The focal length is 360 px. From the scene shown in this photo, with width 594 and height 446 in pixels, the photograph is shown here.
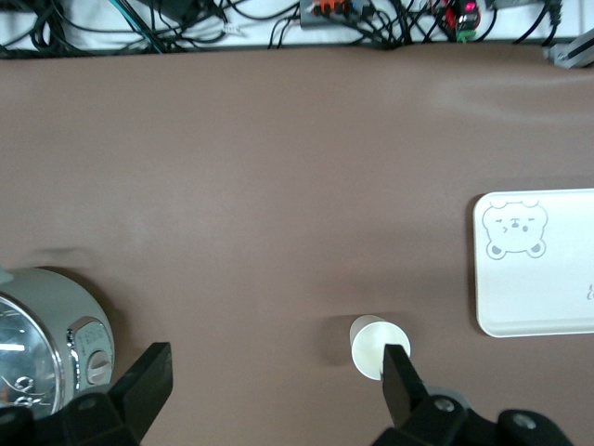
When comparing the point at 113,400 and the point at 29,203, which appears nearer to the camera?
the point at 113,400

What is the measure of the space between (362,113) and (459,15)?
0.211 metres

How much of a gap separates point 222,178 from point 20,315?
0.989 ft

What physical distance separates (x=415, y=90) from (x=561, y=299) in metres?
0.395

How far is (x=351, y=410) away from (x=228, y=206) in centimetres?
36.4

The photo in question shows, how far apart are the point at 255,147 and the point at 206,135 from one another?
77mm

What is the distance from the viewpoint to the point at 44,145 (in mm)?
546

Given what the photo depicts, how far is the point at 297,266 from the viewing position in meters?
0.550

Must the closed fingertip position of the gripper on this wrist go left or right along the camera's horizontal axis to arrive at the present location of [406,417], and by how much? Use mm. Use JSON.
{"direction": "right", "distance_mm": 44}

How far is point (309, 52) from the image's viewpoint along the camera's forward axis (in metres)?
0.552

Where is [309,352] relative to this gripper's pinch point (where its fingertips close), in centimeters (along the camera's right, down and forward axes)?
(2.5, 13.0, 38.5)

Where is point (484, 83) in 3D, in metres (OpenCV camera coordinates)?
(0.287, -0.224, 0.556)

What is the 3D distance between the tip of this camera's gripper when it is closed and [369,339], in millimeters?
336

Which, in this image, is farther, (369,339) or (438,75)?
(438,75)

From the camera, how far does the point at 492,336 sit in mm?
553

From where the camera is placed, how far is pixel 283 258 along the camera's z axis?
55.0 cm

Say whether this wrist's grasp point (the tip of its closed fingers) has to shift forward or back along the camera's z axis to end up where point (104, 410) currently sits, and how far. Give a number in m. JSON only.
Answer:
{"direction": "back", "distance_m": 0.059}

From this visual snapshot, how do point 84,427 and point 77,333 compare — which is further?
point 77,333

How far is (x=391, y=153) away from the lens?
553mm

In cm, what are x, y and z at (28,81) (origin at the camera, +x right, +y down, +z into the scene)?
(-41.5, -22.3, 54.6)

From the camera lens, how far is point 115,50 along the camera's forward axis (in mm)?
556

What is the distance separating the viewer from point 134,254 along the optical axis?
54.7cm

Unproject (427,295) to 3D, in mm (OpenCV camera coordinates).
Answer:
(196, 105, 553)

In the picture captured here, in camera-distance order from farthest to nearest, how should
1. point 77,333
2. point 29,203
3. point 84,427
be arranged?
point 29,203 > point 77,333 > point 84,427

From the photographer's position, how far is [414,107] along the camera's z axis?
554 millimetres

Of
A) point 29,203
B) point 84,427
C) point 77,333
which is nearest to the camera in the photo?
point 84,427

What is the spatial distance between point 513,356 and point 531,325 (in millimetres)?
55
